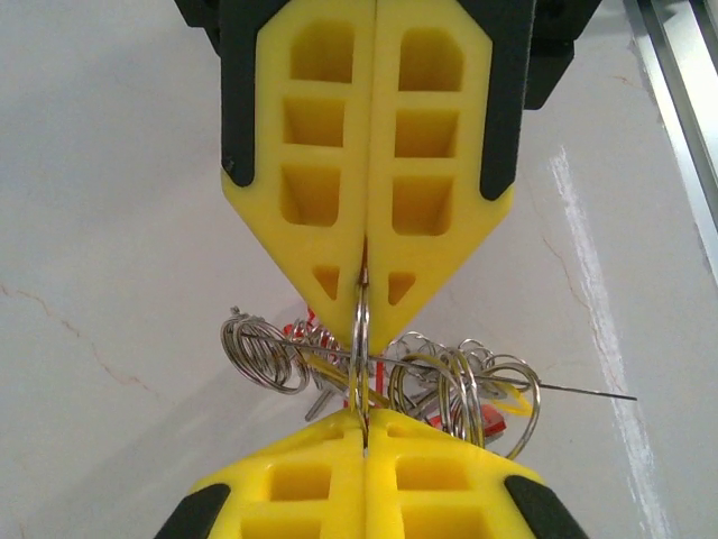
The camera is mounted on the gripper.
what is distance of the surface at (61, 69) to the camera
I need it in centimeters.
34.0 cm.
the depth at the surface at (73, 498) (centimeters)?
26.3 cm.
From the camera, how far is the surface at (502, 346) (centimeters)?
25.1 cm.
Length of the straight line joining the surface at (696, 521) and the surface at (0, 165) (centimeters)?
49.4 cm.
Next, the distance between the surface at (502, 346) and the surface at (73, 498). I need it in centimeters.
27.1 cm.
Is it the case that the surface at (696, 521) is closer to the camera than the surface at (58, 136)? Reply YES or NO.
YES.
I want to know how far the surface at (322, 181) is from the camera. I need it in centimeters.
7.9 cm.
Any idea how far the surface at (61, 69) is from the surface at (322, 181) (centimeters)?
37.2 cm.
